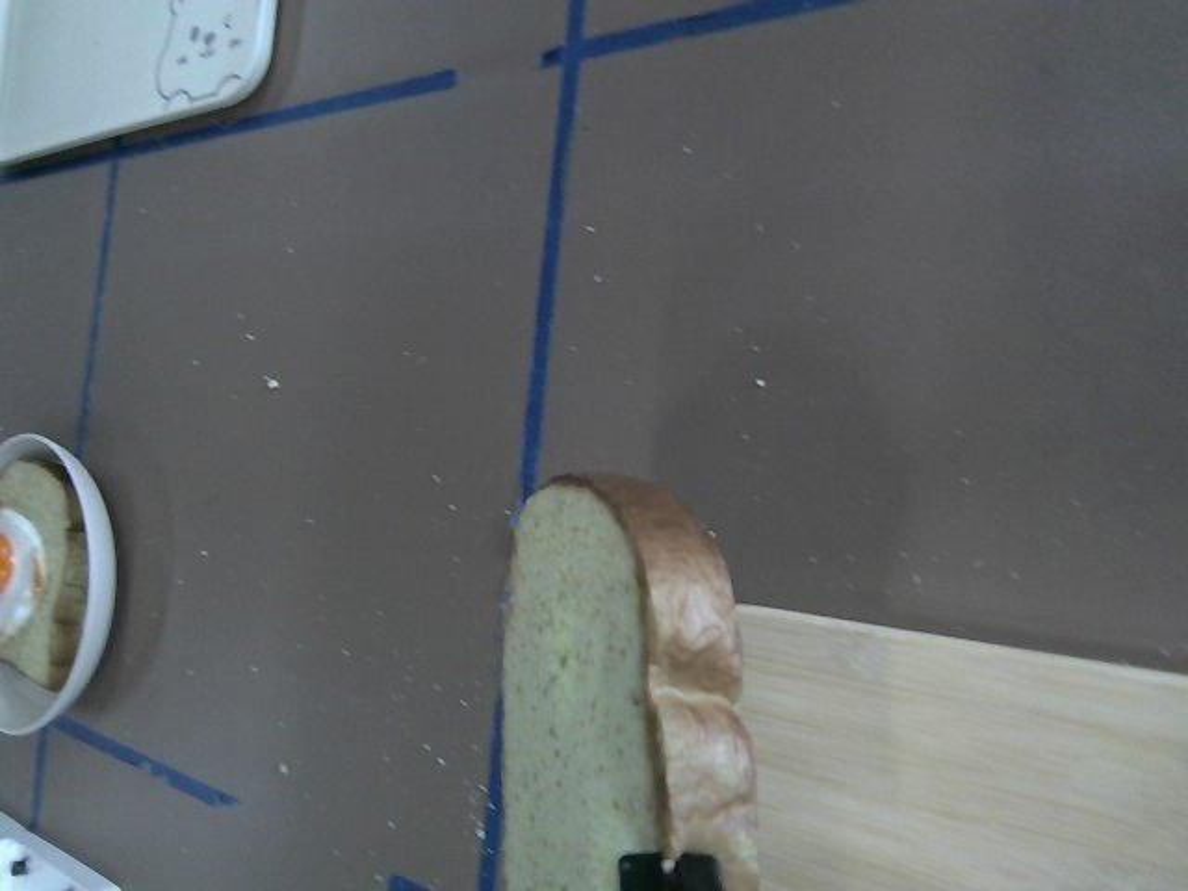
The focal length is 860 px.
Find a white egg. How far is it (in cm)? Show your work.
Location: (23, 552)
Edge pixels: (23, 516), (23, 624)
Span in pixels = 624 - 516 = 108 px
Physical span ~ 7.2 cm
Depth = focal length * physical span / span in pixels = 860 * 7.2 / 108 = 57.3 cm
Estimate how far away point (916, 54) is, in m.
0.316
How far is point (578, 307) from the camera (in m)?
0.387
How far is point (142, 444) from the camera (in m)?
0.563
